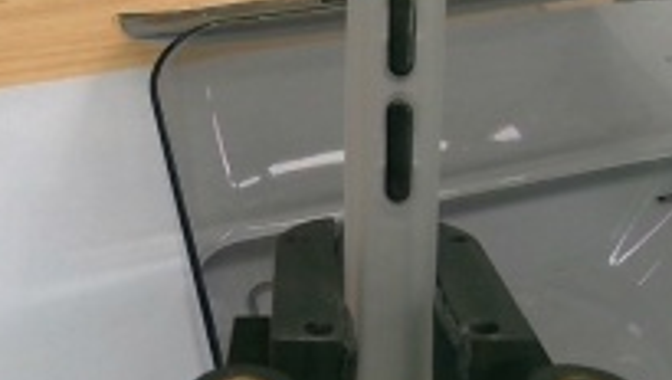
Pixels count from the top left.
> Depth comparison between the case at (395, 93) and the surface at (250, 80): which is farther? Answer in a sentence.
Of the case at (395, 93) and the surface at (250, 80), the one with the larger depth is the surface at (250, 80).
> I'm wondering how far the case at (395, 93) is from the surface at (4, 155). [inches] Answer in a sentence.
Going straight from the surface at (4, 155) to the case at (395, 93) covers 8.7 in.
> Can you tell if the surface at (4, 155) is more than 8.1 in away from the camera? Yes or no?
Yes
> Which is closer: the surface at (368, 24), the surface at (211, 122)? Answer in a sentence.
Of the surface at (368, 24) and the surface at (211, 122), nearest the camera position is the surface at (368, 24).
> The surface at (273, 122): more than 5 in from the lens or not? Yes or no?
Yes
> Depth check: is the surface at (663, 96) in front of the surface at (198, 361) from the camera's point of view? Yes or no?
No
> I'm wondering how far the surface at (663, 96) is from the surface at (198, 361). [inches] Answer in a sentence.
A straight line from the surface at (198, 361) to the surface at (663, 96) would be 7.7 in long.
